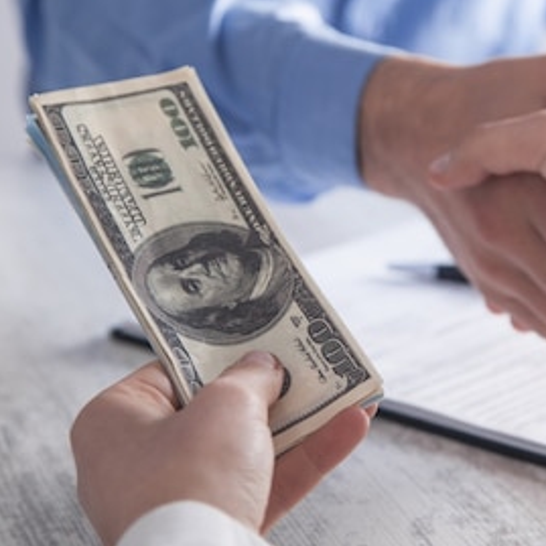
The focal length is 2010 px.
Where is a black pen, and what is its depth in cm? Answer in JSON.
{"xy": [435, 270], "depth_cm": 101.1}
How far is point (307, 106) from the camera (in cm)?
100.7
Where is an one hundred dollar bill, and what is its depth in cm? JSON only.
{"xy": [199, 242], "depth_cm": 80.2}
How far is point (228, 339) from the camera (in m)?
0.771
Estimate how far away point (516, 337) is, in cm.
93.4
